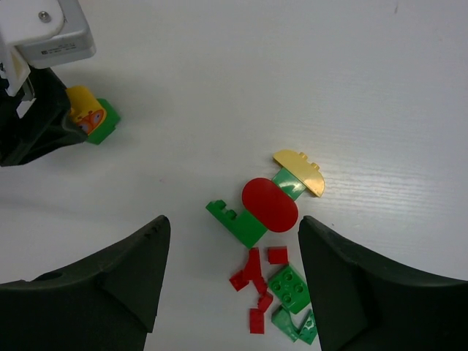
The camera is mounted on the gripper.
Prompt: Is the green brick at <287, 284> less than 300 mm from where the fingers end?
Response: yep

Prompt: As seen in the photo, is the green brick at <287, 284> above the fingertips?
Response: Nope.

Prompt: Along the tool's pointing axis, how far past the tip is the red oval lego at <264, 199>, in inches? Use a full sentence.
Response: The forward distance from the fingertips along the gripper's axis to the red oval lego at <264, 199> is 3.7 in.

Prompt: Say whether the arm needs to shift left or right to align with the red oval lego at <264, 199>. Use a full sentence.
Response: Horizontally, the red oval lego at <264, 199> is offset from the gripper to the right.

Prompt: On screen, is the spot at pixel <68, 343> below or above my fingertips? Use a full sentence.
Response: The spot at pixel <68, 343> appears below the fingertips in the 2D image.

